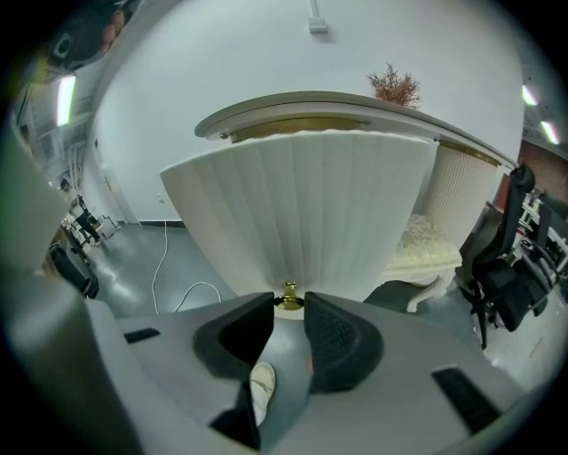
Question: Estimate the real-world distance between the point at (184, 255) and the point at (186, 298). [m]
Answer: 0.424 m.

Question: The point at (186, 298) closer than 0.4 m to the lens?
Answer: No.

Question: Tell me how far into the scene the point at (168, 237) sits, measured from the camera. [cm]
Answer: 114.9 cm.

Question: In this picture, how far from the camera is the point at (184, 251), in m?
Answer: 0.996 m.

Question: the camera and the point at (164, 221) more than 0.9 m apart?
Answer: Yes.

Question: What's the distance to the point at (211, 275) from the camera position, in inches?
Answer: 32.0 in.

